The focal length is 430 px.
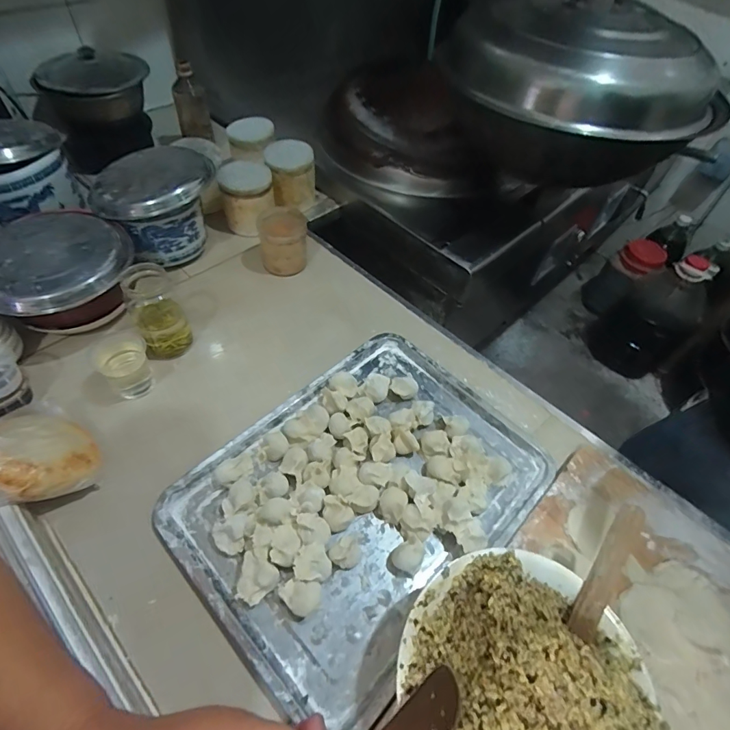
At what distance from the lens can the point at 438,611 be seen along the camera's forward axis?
1.352 feet

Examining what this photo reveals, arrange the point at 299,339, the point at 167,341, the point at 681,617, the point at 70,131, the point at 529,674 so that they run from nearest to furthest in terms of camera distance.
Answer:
the point at 529,674 < the point at 681,617 < the point at 167,341 < the point at 299,339 < the point at 70,131

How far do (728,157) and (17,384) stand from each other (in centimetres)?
223.4

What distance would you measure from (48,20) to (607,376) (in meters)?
1.859

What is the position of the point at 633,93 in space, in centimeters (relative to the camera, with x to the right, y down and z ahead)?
(41.8, -42.3, 67.0)

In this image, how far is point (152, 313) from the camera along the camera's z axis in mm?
626

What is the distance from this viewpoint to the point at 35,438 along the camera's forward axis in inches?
19.06

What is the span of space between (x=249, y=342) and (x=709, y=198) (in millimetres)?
1972

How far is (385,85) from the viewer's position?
1049 millimetres

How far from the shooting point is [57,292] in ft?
1.813

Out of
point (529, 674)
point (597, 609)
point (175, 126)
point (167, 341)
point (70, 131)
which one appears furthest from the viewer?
point (175, 126)

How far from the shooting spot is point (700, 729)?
0.416 metres

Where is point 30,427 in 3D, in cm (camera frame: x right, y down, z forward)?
(-38.3, 7.2, 49.3)

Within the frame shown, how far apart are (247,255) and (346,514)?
1.764ft

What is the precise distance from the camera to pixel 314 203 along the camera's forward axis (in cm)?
92.6

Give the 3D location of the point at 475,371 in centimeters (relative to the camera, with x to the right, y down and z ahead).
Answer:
(18.0, 1.1, 69.9)

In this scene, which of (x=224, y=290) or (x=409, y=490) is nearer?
(x=409, y=490)

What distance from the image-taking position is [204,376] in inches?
25.82

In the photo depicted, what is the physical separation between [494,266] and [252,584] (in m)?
0.680

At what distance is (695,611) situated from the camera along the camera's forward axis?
471mm

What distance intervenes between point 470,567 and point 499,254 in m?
0.591

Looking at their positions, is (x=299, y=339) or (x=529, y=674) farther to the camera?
(x=299, y=339)

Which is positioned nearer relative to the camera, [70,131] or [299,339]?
[299,339]
